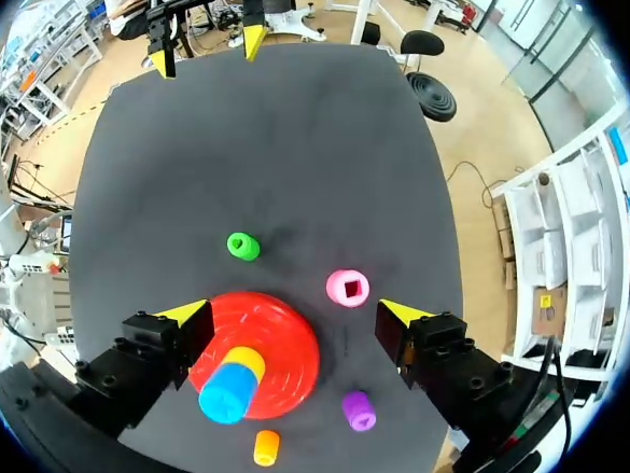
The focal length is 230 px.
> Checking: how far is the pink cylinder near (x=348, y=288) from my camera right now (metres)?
About 0.232 metres
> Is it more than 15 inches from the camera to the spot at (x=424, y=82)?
Yes
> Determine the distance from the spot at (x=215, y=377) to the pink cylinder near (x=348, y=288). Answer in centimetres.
About 15.5 centimetres
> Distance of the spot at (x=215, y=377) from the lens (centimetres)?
About 15.1 centimetres
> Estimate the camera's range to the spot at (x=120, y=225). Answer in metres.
About 0.260 metres
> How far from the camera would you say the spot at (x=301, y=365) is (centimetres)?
About 23.0 centimetres
